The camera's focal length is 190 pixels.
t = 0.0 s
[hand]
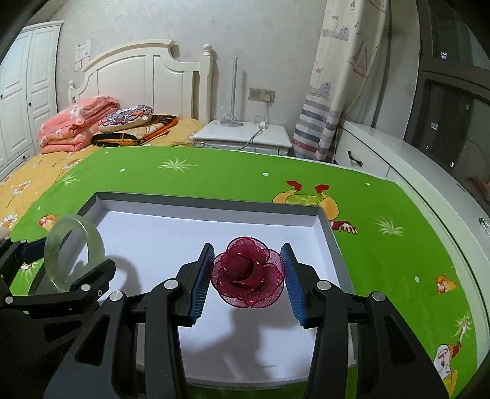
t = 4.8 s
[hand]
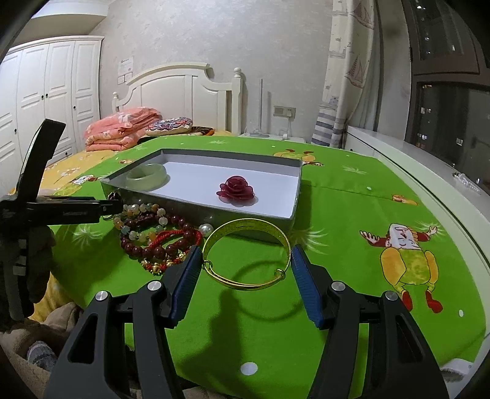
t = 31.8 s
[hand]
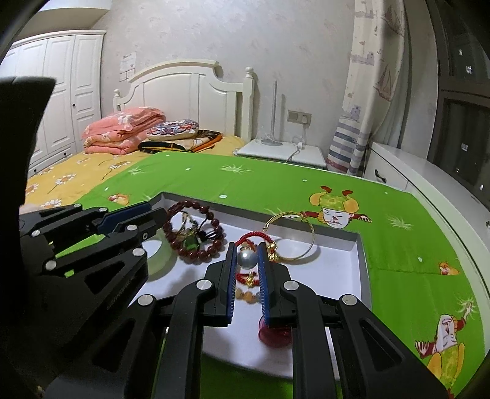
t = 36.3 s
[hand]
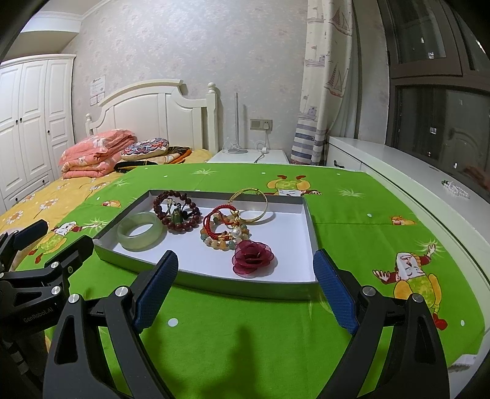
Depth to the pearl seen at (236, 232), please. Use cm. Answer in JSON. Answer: {"answer_cm": 24.7}
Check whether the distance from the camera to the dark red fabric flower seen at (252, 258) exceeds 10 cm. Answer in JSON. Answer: {"answer": true}
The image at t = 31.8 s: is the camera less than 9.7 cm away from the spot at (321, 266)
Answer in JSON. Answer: {"answer": false}
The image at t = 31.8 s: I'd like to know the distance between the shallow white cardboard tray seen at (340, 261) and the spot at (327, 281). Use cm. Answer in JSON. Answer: {"answer_cm": 3.9}
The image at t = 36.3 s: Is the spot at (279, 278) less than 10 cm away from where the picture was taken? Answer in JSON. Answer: {"answer": false}
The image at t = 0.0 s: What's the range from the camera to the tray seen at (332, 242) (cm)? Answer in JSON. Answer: {"answer_cm": 17.0}
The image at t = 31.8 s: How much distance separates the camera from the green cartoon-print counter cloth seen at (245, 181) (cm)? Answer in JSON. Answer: {"answer_cm": 38.8}
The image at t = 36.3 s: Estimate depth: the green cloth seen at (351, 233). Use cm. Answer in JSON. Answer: {"answer_cm": 26.1}
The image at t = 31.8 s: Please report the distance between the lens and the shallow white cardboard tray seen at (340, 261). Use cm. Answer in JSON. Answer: {"answer_cm": 20.4}
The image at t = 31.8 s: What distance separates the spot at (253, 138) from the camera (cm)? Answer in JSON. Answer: {"answer_cm": 142.2}
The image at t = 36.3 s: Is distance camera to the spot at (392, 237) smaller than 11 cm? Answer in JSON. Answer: {"answer": false}
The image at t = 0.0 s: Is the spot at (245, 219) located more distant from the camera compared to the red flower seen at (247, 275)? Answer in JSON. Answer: {"answer": true}
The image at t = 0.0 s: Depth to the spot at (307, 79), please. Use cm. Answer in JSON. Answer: {"answer_cm": 102.5}
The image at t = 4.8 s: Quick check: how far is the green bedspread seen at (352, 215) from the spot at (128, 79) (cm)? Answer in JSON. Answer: {"answer_cm": 237.3}
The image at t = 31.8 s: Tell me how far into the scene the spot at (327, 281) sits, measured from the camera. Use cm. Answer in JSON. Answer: {"answer_cm": 18.1}
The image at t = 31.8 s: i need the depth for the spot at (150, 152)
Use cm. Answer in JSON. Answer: {"answer_cm": 112.1}
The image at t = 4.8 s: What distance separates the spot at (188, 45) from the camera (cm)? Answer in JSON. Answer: {"answer_cm": 121.9}
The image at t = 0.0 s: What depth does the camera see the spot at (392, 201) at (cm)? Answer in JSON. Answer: {"answer_cm": 29.3}
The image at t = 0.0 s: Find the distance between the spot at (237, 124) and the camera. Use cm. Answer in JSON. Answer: {"answer_cm": 116.3}
